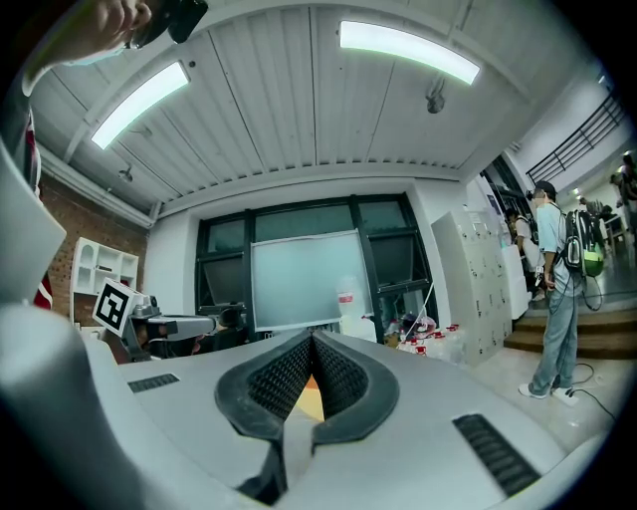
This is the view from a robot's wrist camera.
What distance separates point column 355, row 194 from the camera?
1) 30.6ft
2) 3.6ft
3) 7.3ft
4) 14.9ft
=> 3) 7.3ft
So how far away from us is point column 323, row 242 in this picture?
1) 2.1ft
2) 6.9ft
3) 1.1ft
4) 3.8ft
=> 2) 6.9ft
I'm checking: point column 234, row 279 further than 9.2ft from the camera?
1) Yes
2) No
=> 2) No
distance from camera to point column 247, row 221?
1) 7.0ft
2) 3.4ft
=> 1) 7.0ft
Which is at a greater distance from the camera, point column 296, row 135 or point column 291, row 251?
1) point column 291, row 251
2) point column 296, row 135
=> 1) point column 291, row 251
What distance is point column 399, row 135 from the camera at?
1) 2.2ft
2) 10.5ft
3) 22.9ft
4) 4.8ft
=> 4) 4.8ft
